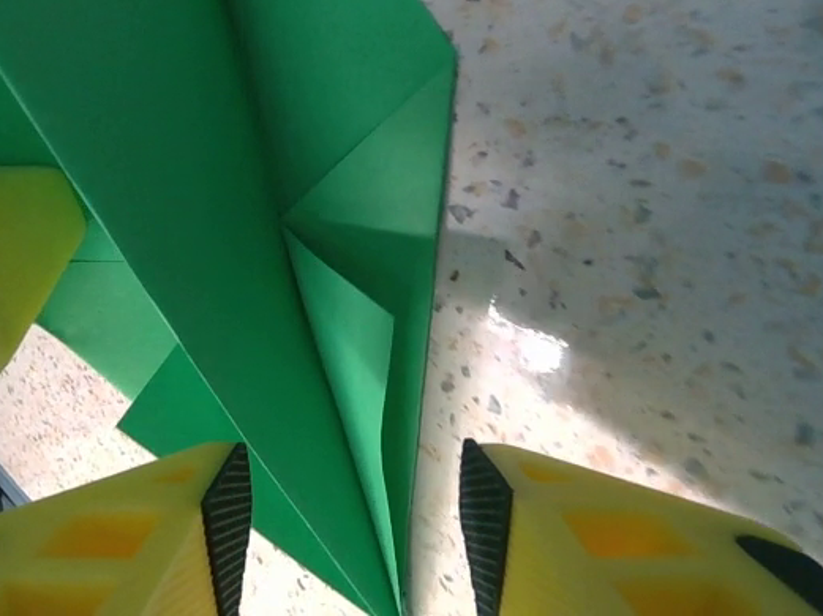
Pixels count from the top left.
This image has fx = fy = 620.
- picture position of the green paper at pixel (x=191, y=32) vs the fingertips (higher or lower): higher
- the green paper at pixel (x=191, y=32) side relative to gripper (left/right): left
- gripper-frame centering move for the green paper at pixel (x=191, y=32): left: 2.9 cm and up: 5.8 cm
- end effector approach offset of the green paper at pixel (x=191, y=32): 4.5 cm
